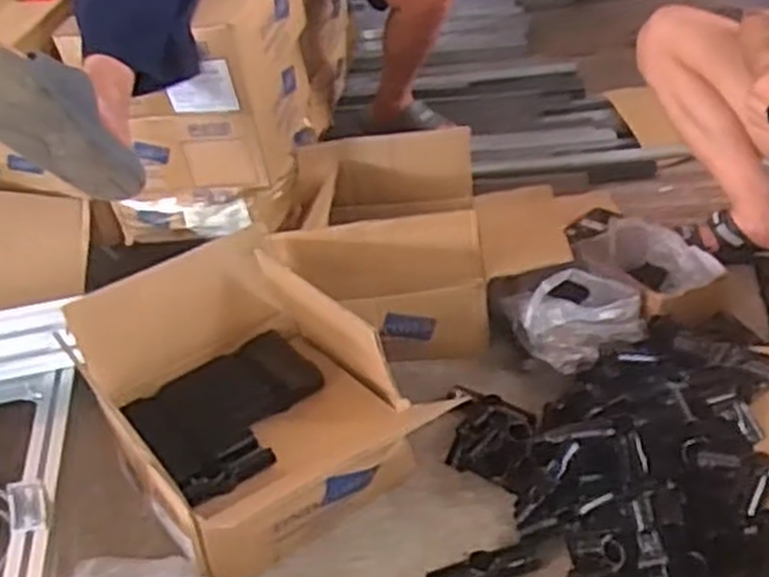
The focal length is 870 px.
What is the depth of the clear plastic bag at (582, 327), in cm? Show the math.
Opposite edges: (521, 346), (636, 288)
Real size ≈ 19.2 cm
Size in pixels = √((636 - 521)² + (346 - 288)²) = 129 px
Distance from the camera = focal length · real size / size in pixels = 870 · 19.2 / 129 = 129.5 cm
